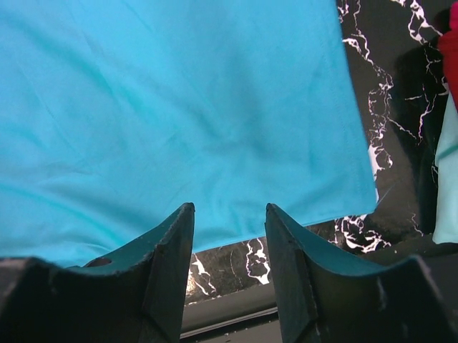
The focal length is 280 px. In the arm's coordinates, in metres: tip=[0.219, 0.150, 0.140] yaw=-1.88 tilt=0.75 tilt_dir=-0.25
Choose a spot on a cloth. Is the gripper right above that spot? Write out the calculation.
Cloth: pixel (446, 232)
Spot straight below the gripper: (237, 177)
Error right in the picture ≈ 0.199 m
Error up in the picture ≈ -0.053 m
Picture right, in the arm's axes = (cos(yaw), sin(yaw)) = (cos(-1.88), sin(-1.88)) = (-0.304, -0.953)
Picture up, in the arm's axes = (-sin(yaw), cos(yaw)) = (0.953, -0.304)
Move = error right × picture right + error up × picture up = 0.199 × (-0.304, -0.953) + (-0.053) × (0.953, -0.304) = (-0.111, -0.174) m
New position = tip + move = (0.219, 0.150) + (-0.111, -0.174) = (0.108, -0.024) m
Length of the move = √((-0.111)² + (-0.174)²) = 0.206 m
Lined up (within 0.02 m)? 0.206 ≥ 0.02, so no
